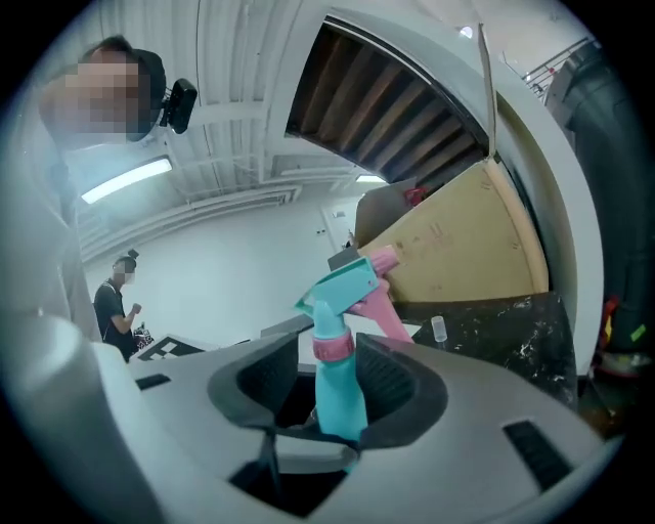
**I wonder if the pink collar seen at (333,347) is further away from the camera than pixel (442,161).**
No

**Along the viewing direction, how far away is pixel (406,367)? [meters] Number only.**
0.059

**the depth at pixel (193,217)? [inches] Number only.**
74.4

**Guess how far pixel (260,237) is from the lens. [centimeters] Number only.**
237.5

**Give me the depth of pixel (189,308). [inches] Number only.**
69.6

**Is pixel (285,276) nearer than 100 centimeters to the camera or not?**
No

